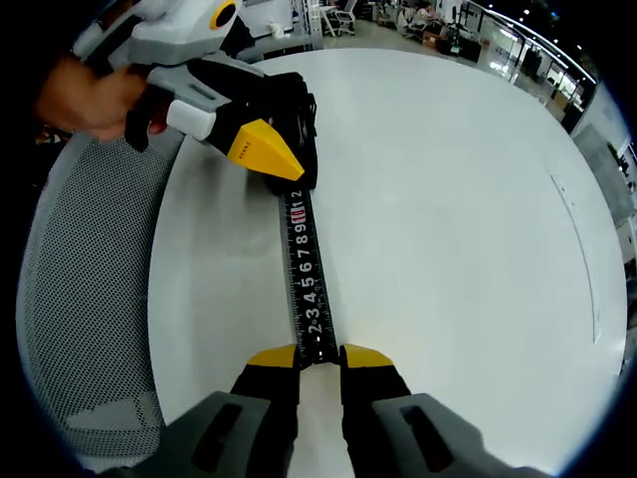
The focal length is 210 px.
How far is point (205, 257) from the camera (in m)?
0.162
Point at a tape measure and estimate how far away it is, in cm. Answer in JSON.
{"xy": [317, 346], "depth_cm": 11.4}
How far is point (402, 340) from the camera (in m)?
0.129
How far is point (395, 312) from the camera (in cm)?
13.6
